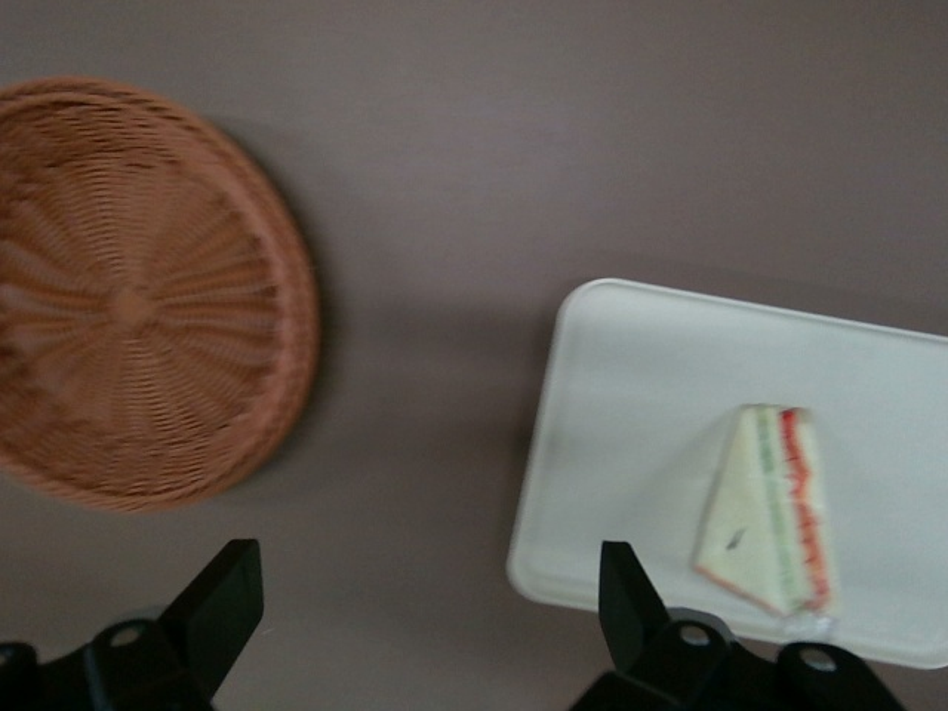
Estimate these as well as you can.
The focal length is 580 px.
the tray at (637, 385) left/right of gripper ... right
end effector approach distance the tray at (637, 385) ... 269 mm
